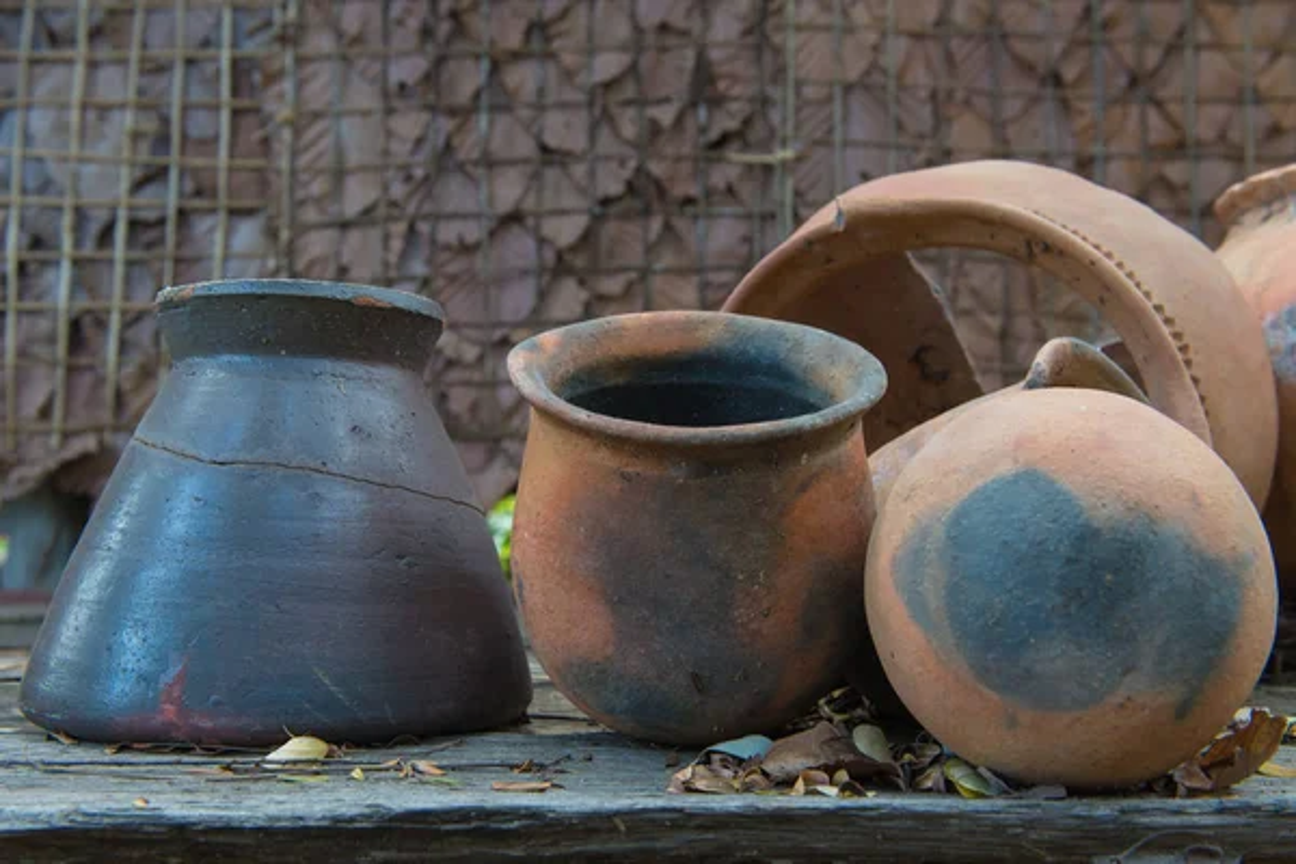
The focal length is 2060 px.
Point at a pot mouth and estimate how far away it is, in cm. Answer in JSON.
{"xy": [698, 376], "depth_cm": 102.9}
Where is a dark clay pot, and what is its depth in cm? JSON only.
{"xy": [284, 541], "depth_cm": 99.3}
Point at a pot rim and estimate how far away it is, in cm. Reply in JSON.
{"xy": [694, 435], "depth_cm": 90.5}
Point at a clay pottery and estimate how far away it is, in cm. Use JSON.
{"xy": [1061, 243], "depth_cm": 115.6}
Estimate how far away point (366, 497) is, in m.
1.018
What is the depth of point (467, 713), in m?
1.027
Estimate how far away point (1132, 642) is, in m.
0.837
